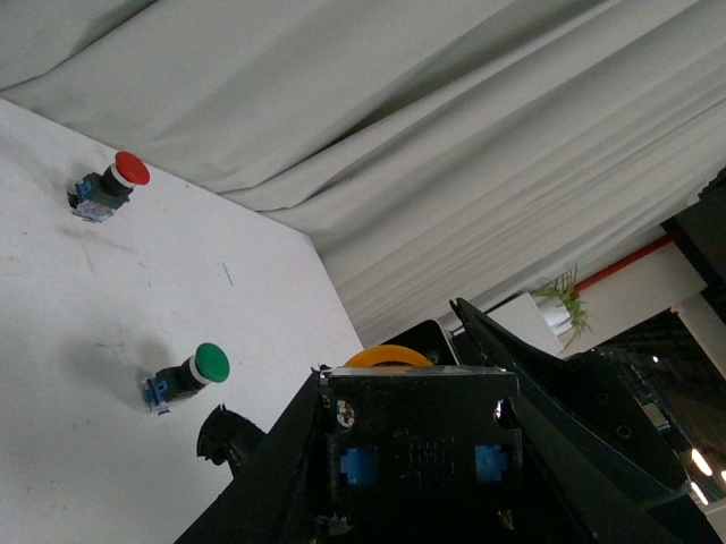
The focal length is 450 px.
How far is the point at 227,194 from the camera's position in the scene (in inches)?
29.71

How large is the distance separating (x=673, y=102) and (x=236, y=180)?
1.044 meters

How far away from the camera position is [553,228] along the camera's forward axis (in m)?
1.455

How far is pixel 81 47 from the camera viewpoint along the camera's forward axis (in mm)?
417

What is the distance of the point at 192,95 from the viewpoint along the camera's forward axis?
0.520 meters

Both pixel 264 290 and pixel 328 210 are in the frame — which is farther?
pixel 328 210

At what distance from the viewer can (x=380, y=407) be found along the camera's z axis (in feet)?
0.257

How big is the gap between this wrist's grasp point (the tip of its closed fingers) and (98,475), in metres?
0.334

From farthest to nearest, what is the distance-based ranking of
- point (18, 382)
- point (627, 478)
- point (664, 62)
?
point (664, 62)
point (18, 382)
point (627, 478)

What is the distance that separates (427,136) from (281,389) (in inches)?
19.19

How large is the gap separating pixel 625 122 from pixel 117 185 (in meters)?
1.052

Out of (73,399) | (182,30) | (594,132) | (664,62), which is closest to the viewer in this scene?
(73,399)

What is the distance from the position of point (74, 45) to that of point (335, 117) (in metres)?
0.333

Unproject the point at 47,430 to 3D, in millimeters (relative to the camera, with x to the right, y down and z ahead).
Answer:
(-225, 108, 318)

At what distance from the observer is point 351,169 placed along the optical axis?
843 millimetres

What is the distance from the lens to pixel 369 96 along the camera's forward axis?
64.5 cm

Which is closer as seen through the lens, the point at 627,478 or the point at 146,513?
the point at 627,478

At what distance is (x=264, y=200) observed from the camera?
79.6 cm

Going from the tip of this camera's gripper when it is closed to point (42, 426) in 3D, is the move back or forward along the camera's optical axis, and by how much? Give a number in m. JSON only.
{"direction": "forward", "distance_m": 0.216}

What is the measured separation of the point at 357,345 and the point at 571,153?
2.180 feet

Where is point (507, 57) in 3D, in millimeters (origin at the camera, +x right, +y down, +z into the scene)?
(211, -324, 656)

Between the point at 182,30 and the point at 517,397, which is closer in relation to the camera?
the point at 517,397

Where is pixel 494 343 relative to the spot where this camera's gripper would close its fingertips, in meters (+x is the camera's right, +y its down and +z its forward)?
(0.050, 0.008, 0.102)

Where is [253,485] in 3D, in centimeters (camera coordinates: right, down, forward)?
(-1.6, 3.0, 6.6)

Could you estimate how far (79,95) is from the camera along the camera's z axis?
1.528ft

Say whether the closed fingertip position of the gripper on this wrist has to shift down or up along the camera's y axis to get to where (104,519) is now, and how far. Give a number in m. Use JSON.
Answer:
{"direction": "down", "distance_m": 0.151}

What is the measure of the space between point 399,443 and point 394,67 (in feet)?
2.033
